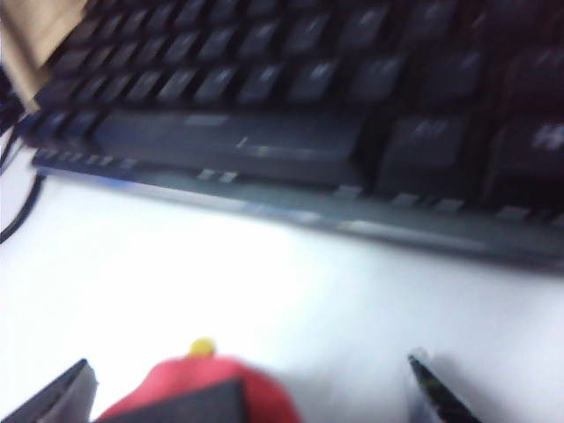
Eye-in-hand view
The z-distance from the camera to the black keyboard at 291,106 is 4.6 in.
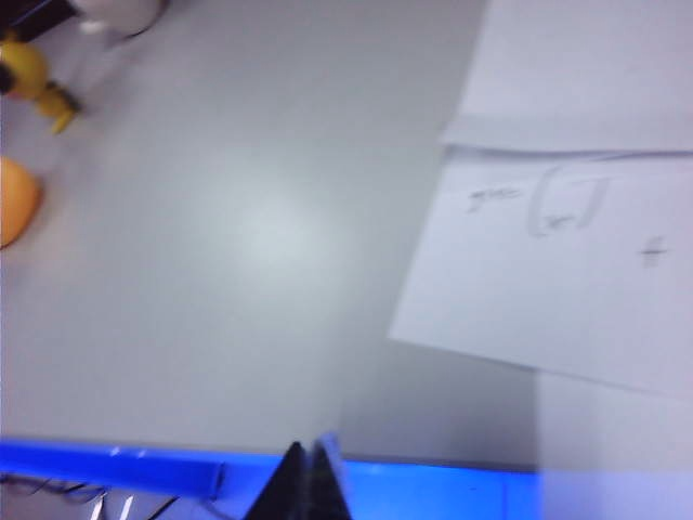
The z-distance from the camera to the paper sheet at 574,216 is 5.4 in.
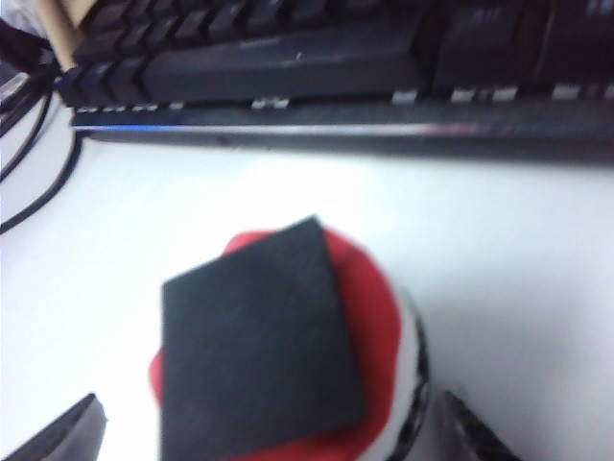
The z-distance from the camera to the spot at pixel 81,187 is 8.4 in.
